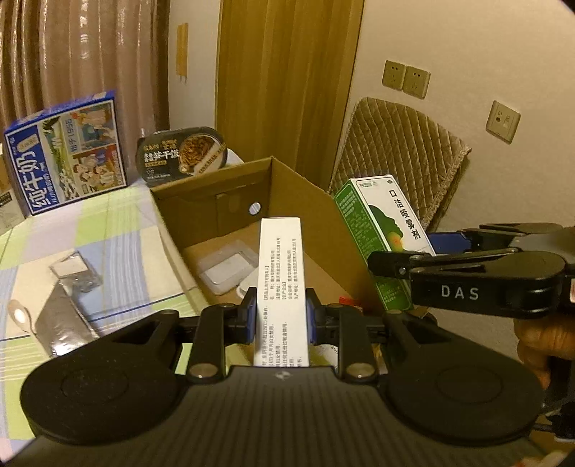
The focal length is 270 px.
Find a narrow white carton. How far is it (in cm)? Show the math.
Pixel: (282, 320)
Edges: (257, 292), (304, 292)
Span in pixels = 304 − 257 = 47 px
Physical span ≈ 2.4 cm
Depth = focal length × physical span / span in pixels = 270 × 2.4 / 47 = 13.8 cm
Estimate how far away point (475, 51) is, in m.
0.445
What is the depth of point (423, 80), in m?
0.625
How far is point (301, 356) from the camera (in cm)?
11.5
